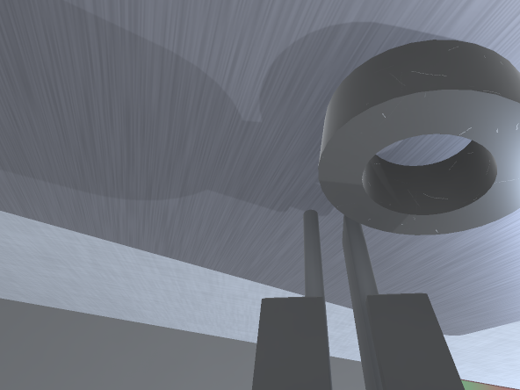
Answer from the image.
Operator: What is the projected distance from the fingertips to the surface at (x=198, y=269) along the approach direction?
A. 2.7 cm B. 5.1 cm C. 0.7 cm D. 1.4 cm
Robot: B. 5.1 cm
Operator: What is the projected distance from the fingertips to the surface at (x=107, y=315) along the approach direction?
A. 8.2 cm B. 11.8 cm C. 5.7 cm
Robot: B. 11.8 cm
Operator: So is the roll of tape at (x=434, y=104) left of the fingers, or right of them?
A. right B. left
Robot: A. right
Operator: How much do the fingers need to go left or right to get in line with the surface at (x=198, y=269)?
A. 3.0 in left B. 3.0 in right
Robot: A. 3.0 in left
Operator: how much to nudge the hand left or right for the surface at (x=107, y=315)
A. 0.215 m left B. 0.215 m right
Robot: A. 0.215 m left
